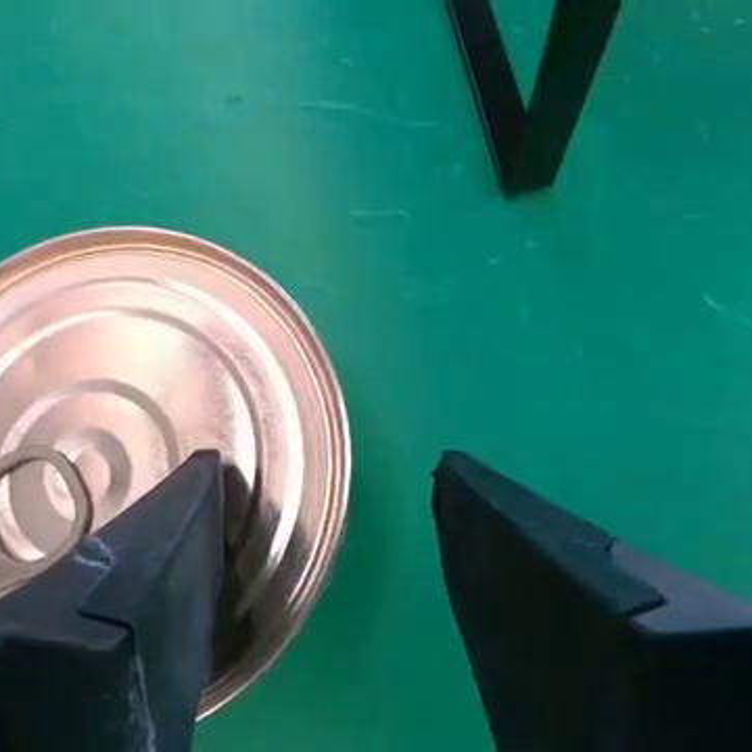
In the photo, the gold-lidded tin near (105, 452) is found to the left of the gripper.
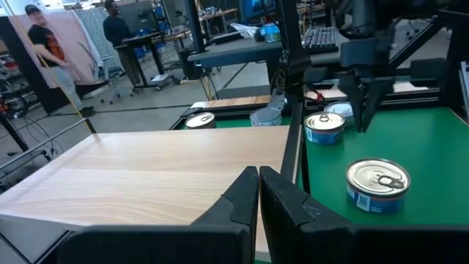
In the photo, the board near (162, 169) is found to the left of the gripper.
